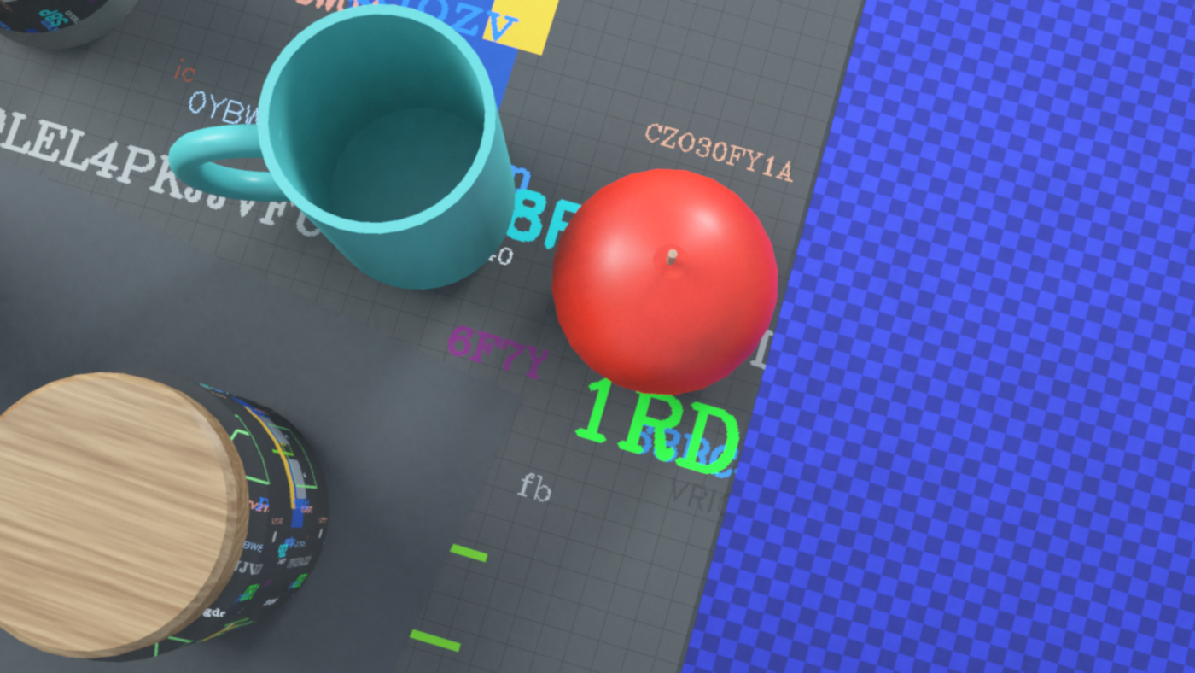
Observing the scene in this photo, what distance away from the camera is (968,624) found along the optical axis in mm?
1303

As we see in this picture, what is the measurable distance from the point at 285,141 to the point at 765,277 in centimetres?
15.1

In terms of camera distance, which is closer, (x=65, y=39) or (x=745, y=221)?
(x=745, y=221)

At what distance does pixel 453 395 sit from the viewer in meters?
0.41

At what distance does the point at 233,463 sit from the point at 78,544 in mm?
43

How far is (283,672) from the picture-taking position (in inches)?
15.80

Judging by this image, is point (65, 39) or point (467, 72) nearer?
point (467, 72)

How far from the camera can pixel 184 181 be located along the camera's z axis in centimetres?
37.6

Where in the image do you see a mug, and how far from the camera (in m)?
(374, 146), 0.424 m

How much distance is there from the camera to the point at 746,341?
14.49 inches

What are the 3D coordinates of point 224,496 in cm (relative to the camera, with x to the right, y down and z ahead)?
(-9.6, 4.1, 30.9)

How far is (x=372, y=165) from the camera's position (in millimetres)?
423

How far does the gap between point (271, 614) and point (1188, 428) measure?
3.955ft

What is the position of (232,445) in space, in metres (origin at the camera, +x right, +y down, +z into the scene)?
(-0.098, 0.029, 0.322)

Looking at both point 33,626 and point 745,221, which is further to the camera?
point 745,221

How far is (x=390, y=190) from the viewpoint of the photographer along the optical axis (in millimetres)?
421

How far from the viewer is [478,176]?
1.113 feet

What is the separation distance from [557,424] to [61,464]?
0.16 meters
